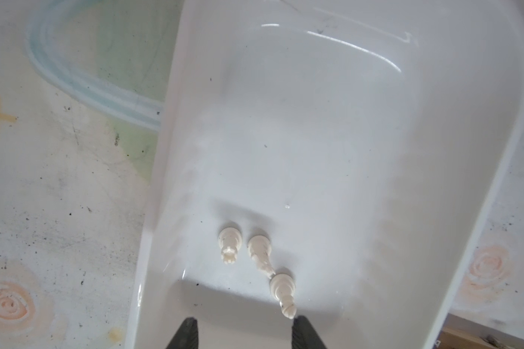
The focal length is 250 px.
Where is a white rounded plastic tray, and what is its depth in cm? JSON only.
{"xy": [323, 129], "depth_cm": 17.6}
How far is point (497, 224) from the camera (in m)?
0.20
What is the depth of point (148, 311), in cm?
14.2
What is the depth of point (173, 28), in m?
0.16
